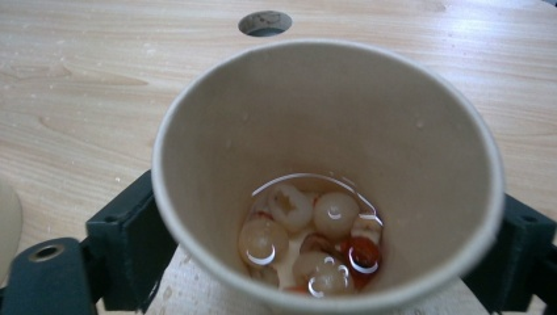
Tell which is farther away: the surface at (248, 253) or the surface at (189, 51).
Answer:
The surface at (189, 51).
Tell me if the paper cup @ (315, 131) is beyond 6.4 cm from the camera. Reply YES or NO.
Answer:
YES.
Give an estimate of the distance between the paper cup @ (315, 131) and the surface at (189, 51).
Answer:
Approx. 17.2 cm.
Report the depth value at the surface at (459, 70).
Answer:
Approx. 20.4 cm.
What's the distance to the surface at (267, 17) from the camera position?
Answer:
Approx. 27.4 cm.
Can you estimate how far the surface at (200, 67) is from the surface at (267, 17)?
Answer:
Approx. 9.5 cm.
